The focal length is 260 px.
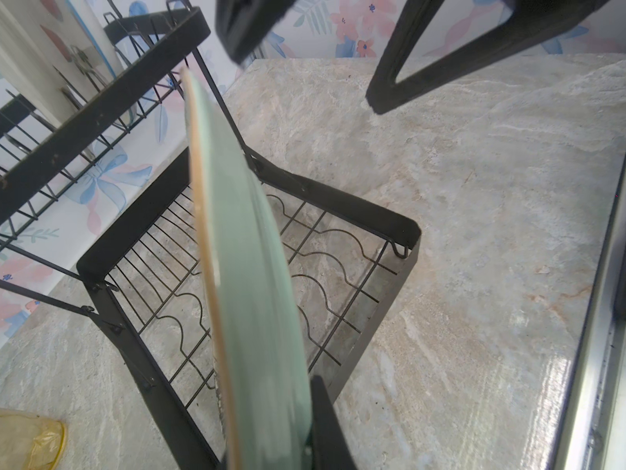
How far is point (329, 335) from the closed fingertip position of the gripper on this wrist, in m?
0.191

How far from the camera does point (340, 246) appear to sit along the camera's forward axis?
13.79 inches

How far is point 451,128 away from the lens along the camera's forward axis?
0.405m

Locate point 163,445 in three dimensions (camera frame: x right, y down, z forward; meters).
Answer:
(-0.170, 0.222, 0.276)

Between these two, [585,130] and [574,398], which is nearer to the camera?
[574,398]

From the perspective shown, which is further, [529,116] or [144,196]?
[144,196]

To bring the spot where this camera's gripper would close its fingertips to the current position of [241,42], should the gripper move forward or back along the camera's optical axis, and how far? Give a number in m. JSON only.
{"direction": "back", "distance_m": 0.021}

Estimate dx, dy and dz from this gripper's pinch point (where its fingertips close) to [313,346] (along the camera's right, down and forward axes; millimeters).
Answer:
(11, 64, 202)

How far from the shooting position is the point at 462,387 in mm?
249

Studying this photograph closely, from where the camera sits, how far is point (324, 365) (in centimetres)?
28.1

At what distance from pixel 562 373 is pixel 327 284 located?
21.4cm

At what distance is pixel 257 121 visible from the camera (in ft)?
1.821

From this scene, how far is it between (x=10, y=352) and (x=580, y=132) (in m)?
0.908

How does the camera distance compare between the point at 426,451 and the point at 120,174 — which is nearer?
the point at 426,451

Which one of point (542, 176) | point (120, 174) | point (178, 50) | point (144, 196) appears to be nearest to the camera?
point (178, 50)

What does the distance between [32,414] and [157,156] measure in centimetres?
49.4

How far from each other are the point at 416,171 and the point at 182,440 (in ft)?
1.288

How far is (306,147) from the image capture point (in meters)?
0.468

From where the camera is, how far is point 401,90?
0.141 m

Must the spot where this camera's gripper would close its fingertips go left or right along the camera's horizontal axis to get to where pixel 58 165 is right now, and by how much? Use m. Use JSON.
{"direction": "left", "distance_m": 0.164}

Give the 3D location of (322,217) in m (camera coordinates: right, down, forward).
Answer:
(0.010, -0.023, 0.371)

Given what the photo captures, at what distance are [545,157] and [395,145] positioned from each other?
0.170m

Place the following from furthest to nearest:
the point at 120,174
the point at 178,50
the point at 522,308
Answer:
1. the point at 120,174
2. the point at 522,308
3. the point at 178,50

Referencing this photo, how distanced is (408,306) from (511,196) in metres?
0.173

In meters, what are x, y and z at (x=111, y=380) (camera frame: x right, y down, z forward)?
(-0.280, 0.189, 0.332)

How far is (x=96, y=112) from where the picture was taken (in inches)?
6.74

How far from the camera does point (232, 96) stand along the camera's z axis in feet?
2.104
